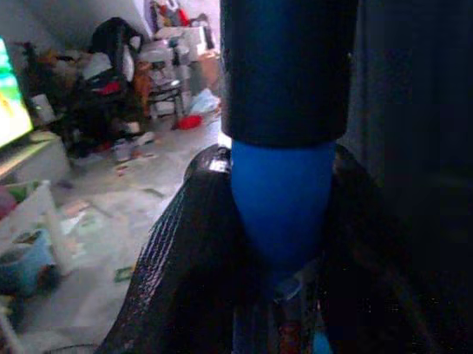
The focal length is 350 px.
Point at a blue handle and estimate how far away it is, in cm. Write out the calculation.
Location: (282, 199)
Opposite edges: (240, 212), (324, 213)
Size in the image = √((324 - 240)² + (213 - 212)²) = 84 px
Physical size ≈ 1.6 cm
Depth = focal length · physical size / size in the image = 350 · 1.6 / 84 = 6.7 cm
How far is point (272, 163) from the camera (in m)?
0.062
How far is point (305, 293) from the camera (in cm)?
7.3
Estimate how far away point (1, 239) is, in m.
1.088
